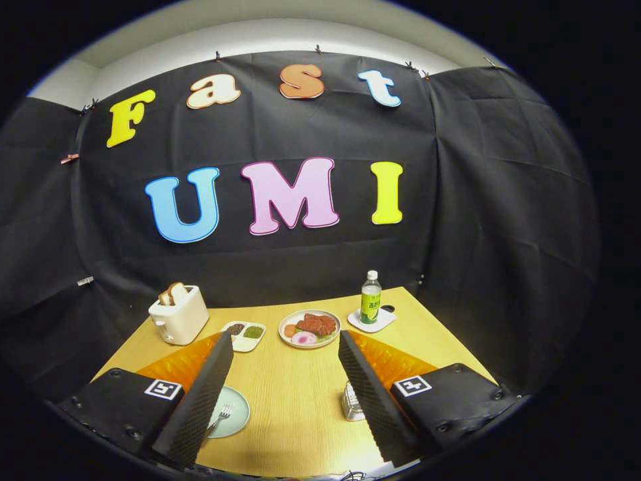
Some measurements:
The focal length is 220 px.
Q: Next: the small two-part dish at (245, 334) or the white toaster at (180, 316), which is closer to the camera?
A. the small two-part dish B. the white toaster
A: B
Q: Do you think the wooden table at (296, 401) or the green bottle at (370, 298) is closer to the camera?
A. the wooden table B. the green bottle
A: A
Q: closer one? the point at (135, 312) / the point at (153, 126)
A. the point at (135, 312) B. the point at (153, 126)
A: B
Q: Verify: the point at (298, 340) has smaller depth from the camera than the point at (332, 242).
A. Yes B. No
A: A
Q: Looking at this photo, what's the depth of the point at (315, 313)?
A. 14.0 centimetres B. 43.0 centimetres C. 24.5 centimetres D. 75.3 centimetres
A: D
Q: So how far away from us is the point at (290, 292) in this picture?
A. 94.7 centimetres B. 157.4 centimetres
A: A
